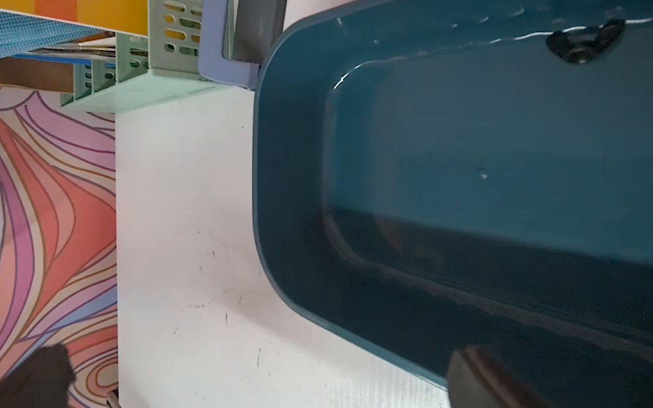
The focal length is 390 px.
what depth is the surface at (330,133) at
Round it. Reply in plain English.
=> Along the camera's viewing axis, the surface at (330,133) is 12 inches out.
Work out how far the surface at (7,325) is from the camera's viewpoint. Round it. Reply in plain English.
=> The camera is separated from the surface at (7,325) by 23 inches.
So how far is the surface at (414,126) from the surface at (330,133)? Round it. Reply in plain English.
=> Going straight from the surface at (414,126) to the surface at (330,133) covers 3 inches.
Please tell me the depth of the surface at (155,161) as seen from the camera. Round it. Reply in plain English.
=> The surface at (155,161) appears at a camera distance of 20 inches.
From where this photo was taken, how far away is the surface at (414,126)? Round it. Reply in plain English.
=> The surface at (414,126) has a depth from the camera of 10 inches.
